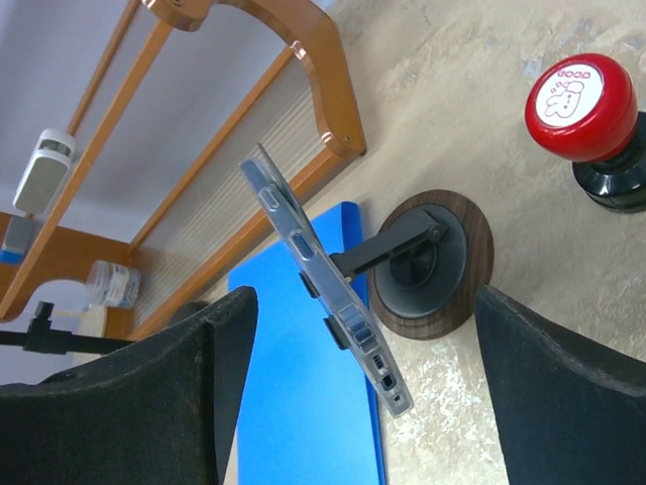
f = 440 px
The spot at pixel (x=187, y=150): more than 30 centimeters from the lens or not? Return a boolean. True
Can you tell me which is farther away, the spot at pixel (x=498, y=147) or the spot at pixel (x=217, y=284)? The spot at pixel (x=217, y=284)
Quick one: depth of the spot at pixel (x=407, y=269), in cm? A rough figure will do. 26 centimeters
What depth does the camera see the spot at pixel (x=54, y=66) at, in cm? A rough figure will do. 50 centimeters
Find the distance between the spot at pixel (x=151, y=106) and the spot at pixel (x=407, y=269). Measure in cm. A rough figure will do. 43 centimeters
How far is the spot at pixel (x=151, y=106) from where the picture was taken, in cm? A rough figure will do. 56 centimeters
